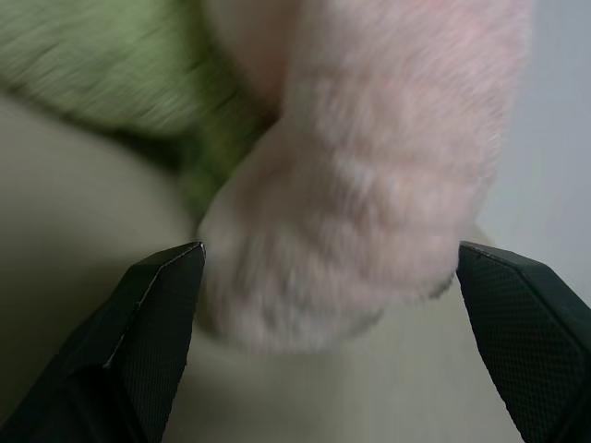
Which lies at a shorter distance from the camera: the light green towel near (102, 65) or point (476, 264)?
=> Point (476, 264).
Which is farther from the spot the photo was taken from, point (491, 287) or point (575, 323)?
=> Point (491, 287).
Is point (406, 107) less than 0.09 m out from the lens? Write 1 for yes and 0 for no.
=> 1
